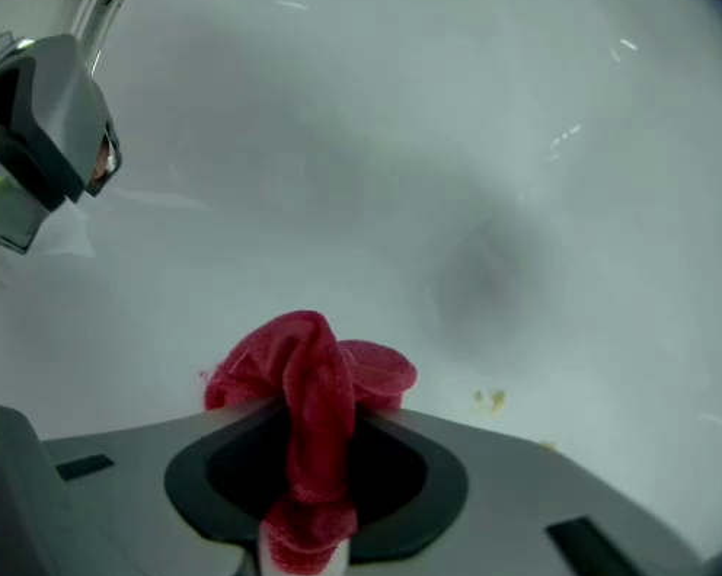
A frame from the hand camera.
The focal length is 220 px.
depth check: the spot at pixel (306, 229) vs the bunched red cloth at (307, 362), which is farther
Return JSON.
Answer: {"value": "spot at pixel (306, 229)"}
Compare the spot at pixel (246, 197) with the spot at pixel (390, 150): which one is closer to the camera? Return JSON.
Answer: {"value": "spot at pixel (246, 197)"}
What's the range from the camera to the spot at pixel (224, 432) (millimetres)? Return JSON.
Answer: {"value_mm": 57}
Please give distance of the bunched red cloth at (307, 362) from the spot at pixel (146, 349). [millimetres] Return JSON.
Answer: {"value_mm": 157}
